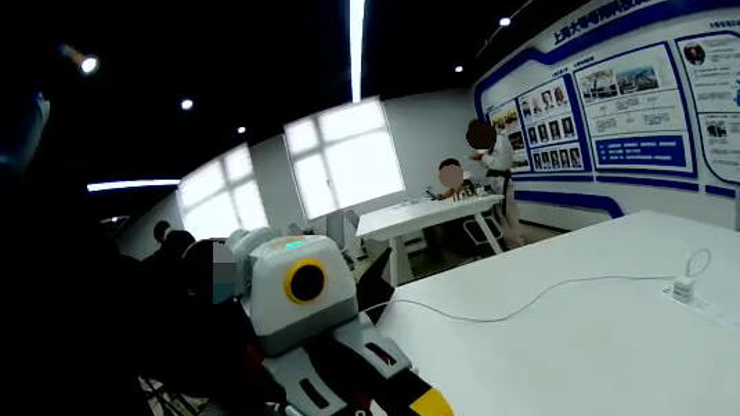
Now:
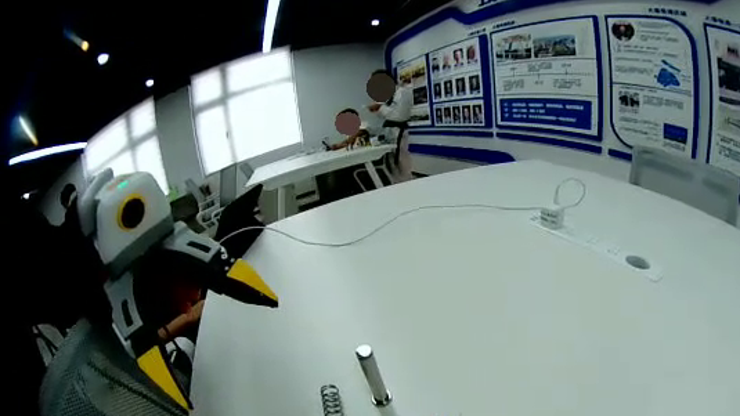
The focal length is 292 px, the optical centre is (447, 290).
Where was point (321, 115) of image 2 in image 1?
[420, 162]
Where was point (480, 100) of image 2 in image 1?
[576, 143]
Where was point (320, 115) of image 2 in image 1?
[418, 162]
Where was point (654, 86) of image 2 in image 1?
[736, 111]
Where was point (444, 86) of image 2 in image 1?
[538, 130]
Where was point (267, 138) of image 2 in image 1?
[369, 187]
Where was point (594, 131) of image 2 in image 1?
[689, 168]
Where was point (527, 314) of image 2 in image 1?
[676, 402]
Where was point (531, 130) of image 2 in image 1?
[630, 172]
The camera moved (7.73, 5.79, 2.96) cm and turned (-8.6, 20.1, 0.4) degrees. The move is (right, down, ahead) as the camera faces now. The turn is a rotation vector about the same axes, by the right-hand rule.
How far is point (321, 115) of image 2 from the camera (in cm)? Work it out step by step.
Match in image 1: (420, 162)
Lens distortion: too large to triangulate
Depth by eye ≈ 357.9 cm
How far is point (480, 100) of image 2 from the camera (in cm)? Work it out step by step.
Match in image 1: (576, 143)
Lens distortion: too large to triangulate
Depth by eye ≈ 259.5 cm
